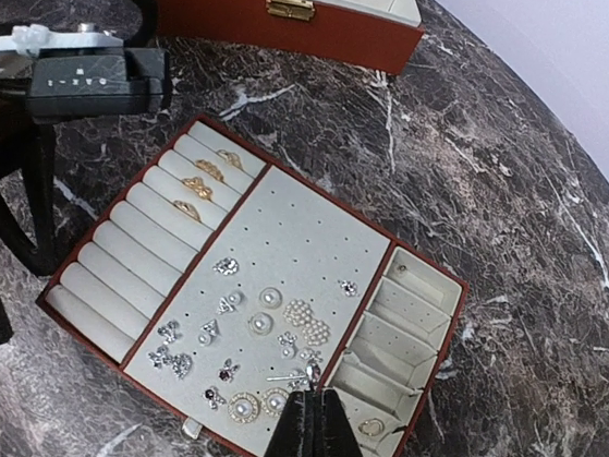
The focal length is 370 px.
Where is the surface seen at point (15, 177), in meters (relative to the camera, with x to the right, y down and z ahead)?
(-0.201, -0.034, 0.205)

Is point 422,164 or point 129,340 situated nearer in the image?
point 129,340

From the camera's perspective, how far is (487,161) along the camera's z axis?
0.31 m

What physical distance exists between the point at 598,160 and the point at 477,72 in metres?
0.22

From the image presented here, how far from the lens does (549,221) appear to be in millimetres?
305

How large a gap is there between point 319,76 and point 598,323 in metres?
0.35

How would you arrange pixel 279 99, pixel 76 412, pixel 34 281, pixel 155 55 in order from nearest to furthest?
pixel 155 55
pixel 76 412
pixel 34 281
pixel 279 99

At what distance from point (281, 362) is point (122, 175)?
156 millimetres

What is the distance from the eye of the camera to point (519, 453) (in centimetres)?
21.2

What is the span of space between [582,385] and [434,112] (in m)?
0.28

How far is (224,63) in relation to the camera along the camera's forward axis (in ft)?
0.93

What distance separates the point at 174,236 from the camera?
0.20 meters

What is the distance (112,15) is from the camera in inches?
10.99

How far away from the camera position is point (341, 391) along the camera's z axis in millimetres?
190

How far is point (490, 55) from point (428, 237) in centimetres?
29.5

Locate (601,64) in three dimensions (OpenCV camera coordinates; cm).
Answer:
(36.1, -19.5, 32.1)

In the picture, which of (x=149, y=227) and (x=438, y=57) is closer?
(x=149, y=227)

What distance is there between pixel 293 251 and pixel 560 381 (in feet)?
0.82

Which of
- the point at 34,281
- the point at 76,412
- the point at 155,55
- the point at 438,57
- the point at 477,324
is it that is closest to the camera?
the point at 155,55

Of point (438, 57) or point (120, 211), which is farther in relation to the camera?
point (438, 57)

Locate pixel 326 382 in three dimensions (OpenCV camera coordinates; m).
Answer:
(0.011, 0.081, 0.186)

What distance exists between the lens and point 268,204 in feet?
0.71

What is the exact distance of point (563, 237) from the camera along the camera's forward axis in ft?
0.99
